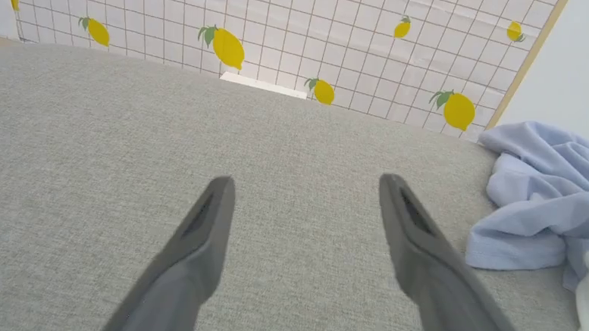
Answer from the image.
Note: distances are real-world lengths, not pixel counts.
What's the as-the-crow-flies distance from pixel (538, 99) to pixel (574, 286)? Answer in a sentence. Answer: Pixel (538, 99) and pixel (574, 286) sit about 0.988 m from each other.
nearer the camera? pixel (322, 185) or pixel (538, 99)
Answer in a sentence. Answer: Measured from the camera, the closer of pixel (322, 185) and pixel (538, 99) is pixel (322, 185).
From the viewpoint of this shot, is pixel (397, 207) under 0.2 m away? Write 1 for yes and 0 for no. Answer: 1
